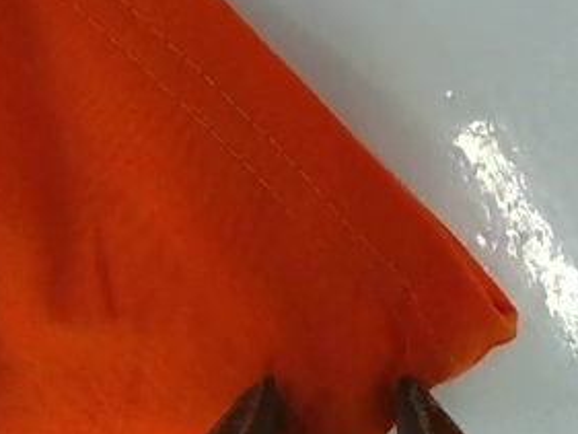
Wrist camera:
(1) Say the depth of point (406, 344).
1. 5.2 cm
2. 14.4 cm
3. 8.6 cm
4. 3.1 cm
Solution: 2
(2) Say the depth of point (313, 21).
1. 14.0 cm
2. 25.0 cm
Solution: 1
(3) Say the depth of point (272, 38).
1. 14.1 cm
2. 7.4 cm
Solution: 1
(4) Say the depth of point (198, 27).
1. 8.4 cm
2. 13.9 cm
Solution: 2
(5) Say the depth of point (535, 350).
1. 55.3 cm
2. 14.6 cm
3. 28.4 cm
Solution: 2
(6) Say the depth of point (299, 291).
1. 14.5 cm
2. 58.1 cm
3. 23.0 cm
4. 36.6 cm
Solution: 1
